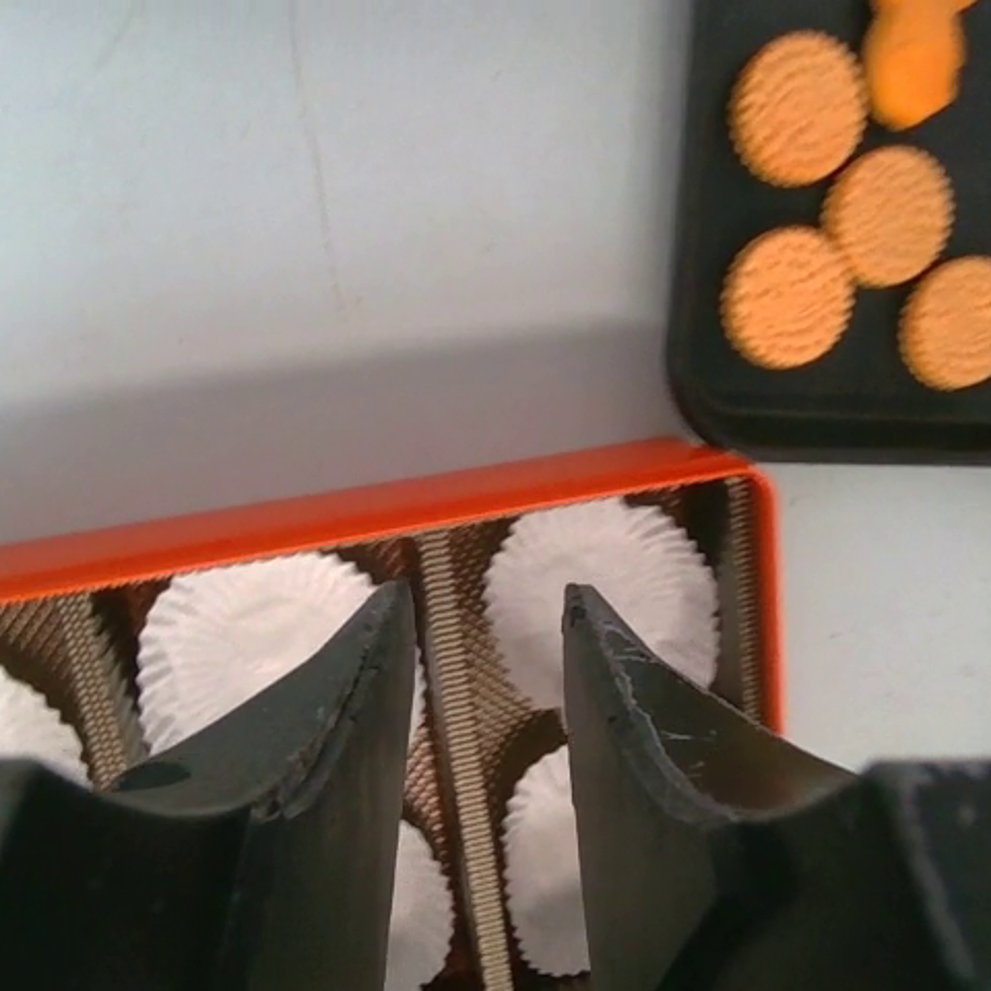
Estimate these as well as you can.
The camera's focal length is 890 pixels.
Prompt: Poking the round orange cookie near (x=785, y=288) so it moves away from the image's vertical centre line: right or left side?
Response: left

Prompt: When adding a border on one side to centre the orange box near (x=106, y=558), which side gets the border, left or right?
Response: left

